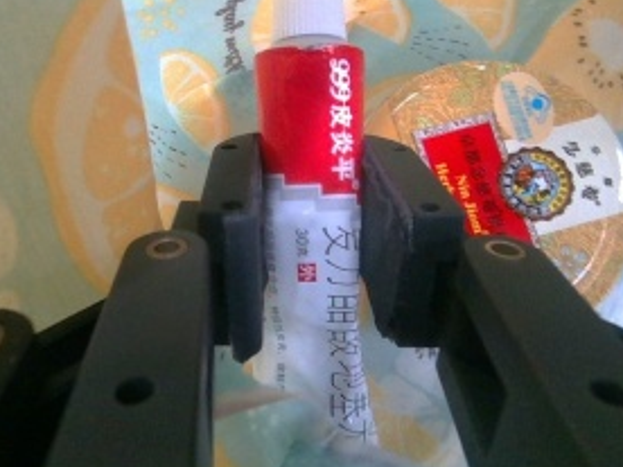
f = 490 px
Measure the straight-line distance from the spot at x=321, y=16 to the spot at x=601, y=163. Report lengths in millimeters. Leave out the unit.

79

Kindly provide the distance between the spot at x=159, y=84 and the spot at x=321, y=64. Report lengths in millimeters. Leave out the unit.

79

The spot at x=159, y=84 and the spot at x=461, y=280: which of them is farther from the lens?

spot at x=159, y=84

